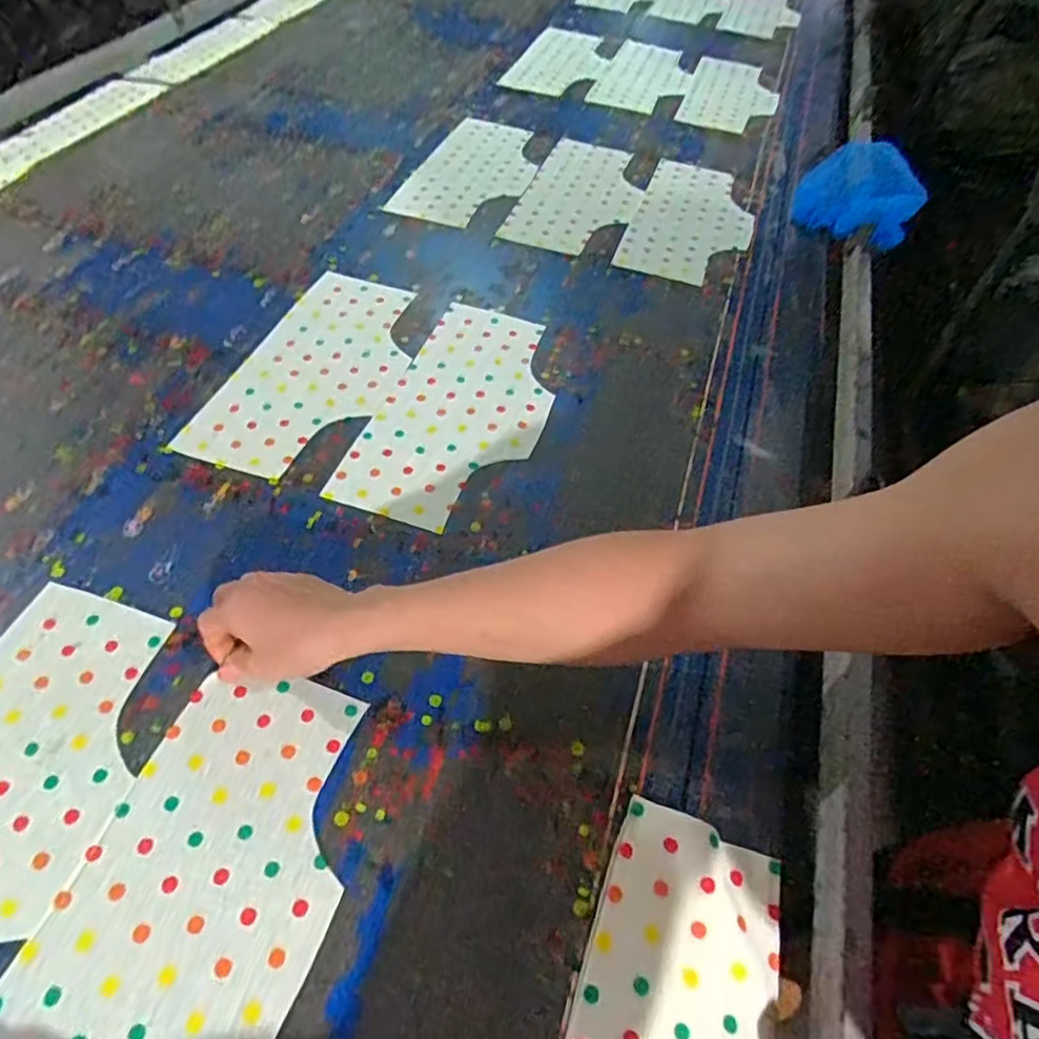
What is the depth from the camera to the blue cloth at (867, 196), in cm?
94.5
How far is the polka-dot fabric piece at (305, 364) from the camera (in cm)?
73.4
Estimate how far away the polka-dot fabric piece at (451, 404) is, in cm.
70.7
